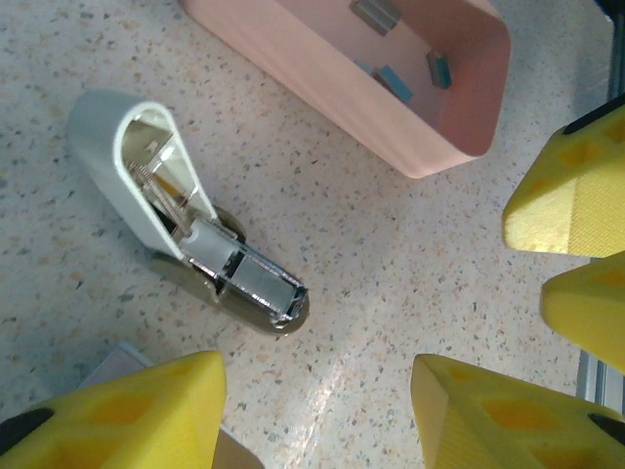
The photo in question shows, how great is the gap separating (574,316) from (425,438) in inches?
1.74

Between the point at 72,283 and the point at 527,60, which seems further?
the point at 527,60

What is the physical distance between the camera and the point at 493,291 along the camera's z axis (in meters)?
0.233

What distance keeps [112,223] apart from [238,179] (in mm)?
56

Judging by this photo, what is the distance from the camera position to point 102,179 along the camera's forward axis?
0.312 ft

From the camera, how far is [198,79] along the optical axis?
179mm

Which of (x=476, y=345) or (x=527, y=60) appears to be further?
(x=527, y=60)

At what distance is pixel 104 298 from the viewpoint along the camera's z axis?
13.6cm

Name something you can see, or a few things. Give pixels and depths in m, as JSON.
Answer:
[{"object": "stapler", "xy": [195, 235], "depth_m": 0.136}, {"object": "salmon-pink tray", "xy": [429, 148], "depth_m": 0.191}]

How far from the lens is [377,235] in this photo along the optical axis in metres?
0.203

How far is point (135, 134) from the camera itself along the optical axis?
0.094 meters

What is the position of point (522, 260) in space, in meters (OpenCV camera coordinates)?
(0.142, 0.018, 0.255)

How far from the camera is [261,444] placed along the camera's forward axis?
0.147 m

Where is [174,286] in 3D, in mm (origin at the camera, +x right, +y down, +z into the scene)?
(-54, 21, 149)

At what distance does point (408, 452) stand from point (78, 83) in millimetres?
216

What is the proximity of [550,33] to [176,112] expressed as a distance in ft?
1.299

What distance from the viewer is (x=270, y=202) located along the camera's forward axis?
0.179m

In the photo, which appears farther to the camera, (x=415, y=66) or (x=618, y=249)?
(x=415, y=66)
